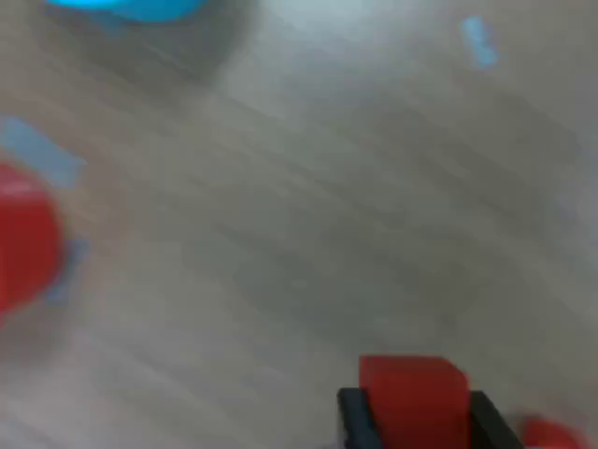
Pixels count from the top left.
Camera distance of point (206, 263)? I need it in mm.
=> 304 mm.
How far away from the viewer does point (400, 294) sit? I need it in mm.
=> 296 mm.
So how far away from us is point (176, 129) in this picture? I need it in mm.
=> 292 mm.
How far is point (206, 263) from point (117, 340)? I need it in mm.
=> 69 mm.
